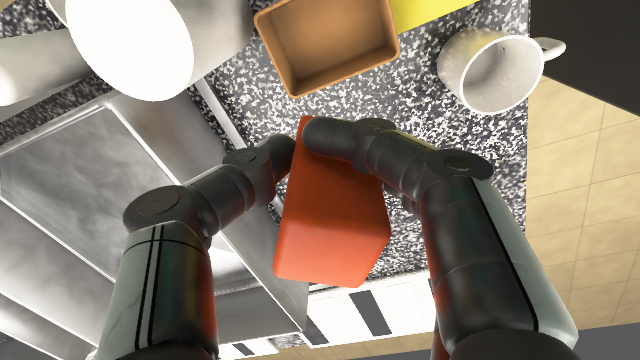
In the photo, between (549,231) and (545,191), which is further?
(549,231)

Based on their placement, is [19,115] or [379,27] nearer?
[379,27]

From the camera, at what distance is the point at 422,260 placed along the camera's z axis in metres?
0.620

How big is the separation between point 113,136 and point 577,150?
1.967 m

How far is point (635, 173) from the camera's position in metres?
1.503

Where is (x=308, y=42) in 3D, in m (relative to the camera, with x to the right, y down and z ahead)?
(-0.015, -0.185, 0.367)

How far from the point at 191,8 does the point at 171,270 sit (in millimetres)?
222

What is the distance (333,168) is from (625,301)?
10.967ft

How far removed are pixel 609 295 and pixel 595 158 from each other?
146.8 cm

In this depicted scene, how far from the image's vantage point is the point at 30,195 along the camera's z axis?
1.779 feet

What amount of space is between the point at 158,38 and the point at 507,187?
0.557 meters

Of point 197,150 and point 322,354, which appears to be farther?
point 322,354

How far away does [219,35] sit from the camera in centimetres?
25.2

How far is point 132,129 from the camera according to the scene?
30.3 centimetres

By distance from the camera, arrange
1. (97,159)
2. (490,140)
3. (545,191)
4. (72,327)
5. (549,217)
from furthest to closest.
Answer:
(549,217)
(545,191)
(72,327)
(97,159)
(490,140)

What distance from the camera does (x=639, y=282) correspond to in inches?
80.24

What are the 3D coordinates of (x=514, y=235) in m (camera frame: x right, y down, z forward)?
(0.038, 0.011, 0.054)

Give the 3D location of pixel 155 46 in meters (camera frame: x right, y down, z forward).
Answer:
(-0.123, -0.100, 0.205)

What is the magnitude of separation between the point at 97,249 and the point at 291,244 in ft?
2.462

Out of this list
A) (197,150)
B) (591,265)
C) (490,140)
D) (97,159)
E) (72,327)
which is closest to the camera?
(197,150)

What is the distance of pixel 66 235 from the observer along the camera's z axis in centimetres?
60.7

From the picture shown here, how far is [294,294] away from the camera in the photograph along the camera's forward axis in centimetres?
54.9

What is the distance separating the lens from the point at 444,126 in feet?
1.418
